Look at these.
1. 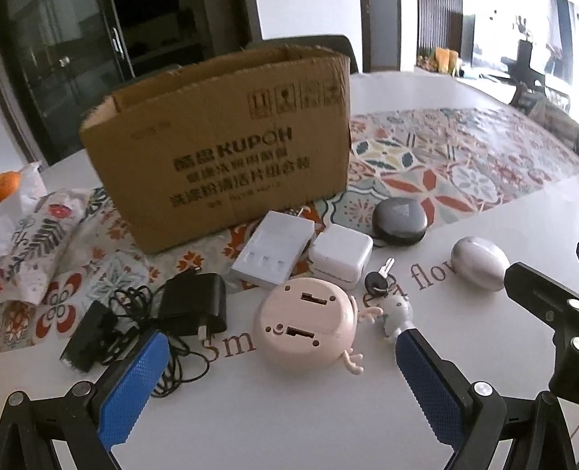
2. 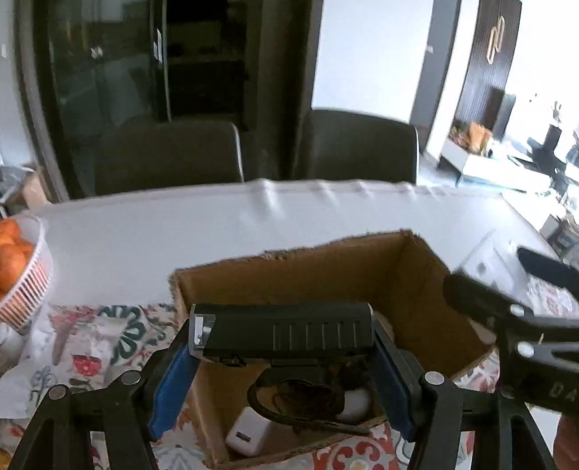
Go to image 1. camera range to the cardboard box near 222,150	21.9 centimetres.
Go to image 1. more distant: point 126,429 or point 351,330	Point 351,330.
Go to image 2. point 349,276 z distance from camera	27.3 centimetres.
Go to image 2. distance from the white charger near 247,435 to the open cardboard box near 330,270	17.8 centimetres.
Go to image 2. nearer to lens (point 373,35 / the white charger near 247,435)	The white charger near 247,435.
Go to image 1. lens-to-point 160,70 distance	60.4 centimetres.
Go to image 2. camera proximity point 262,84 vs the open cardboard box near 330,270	The open cardboard box near 330,270.
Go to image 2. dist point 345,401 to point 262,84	151.5 centimetres.
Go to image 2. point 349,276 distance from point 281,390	13.7 centimetres.
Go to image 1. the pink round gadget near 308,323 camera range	16.8 centimetres.
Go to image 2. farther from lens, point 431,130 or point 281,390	Point 431,130.
